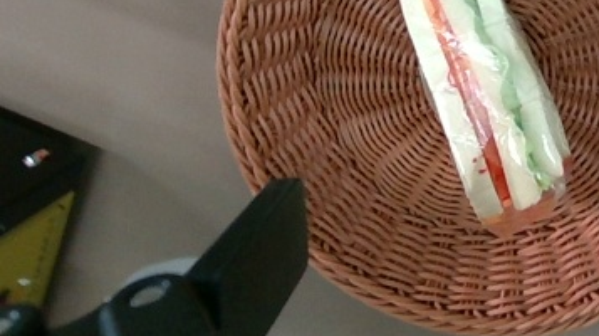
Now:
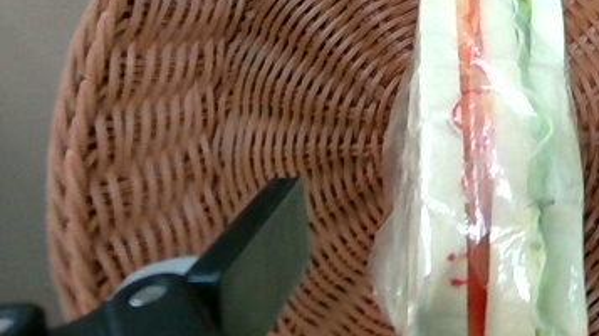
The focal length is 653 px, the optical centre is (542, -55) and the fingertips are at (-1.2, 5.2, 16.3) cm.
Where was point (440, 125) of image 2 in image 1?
[442, 91]
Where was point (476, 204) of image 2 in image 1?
[479, 125]
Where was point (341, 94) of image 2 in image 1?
[391, 53]
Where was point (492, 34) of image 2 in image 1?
[454, 18]
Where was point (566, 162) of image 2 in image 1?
[522, 77]
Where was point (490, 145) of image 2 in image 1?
[476, 88]
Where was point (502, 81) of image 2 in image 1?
[469, 46]
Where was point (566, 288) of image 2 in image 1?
[543, 148]
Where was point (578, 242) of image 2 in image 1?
[543, 121]
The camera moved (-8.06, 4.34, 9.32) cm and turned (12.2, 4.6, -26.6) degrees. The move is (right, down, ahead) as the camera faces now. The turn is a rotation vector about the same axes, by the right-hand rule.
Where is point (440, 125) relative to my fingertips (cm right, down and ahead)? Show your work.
Same point in image 1: (442, 91)
Lens distortion: small
With the camera's turn undone = (442, 91) rotated by (-12.2, -4.6, 26.6) degrees = (287, 166)
Parallax in x = 287 - 440 = -153 px
Pixels from centre = 287 - 542 = -255 px
Depth = (focal length * move right - pixels from centre * move ahead) / parallax = (653 * (-8.06) - (-255) * 9.32) / (-153) = (-5263.18 - (-2376.6)) / (-153) = -2886.58 / (-153) = 18.9 cm
Right of the camera = (x - centre x) * depth / focal length = (440 - 542) * 18.9 / 653 = -3.0 cm
Down from the camera = (y - centre y) * depth / focal length = (125 - (-55)) * 18.9 / 653 = 5.2 cm
From the fingertips = (right, down, depth) - fingertips = (-3.0, 5.2, 18.9) - (-1.2, 5.2, 16.3) = (-1.8, 0.0, 2.6) cm
Would the fingertips close on that exact spot? no
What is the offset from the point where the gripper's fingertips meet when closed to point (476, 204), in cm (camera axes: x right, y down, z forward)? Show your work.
Same point in image 1: (479, 125)
Lens distortion: small
With the camera's turn undone = (479, 125) rotated by (-12.2, -4.6, 26.6) degrees = (305, 219)
Parallax in x = 305 - 476 = -171 px
Pixels from centre = 305 - 542 = -237 px
Depth = (focal length * move right - pixels from centre * move ahead) / parallax = (653 * (-8.06) - (-237) * 9.32) / (-171) = (-5263.18 - (-2208.84)) / (-171) = -3054.34 / (-171) = 17.9 cm
Right of the camera = (x - centre x) * depth / focal length = (476 - 542) * 17.9 / 653 = -1.8 cm
Down from the camera = (y - centre y) * depth / focal length = (204 - (-55)) * 17.9 / 653 = 7.1 cm
From the fingertips = (right, down, depth) - fingertips = (-1.8, 7.1, 17.9) - (-1.2, 5.2, 16.3) = (-0.6, 1.9, 1.6) cm
Would the fingertips close on that exact spot? no
